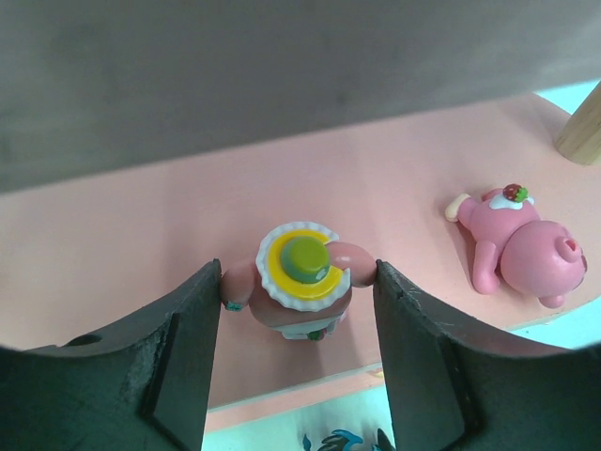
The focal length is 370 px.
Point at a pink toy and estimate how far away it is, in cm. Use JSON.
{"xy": [539, 258], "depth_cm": 15.7}
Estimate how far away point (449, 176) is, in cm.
21.6
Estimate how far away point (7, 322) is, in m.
0.172
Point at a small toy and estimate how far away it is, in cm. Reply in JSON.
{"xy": [301, 277], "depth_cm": 11.9}
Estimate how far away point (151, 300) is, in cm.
17.8
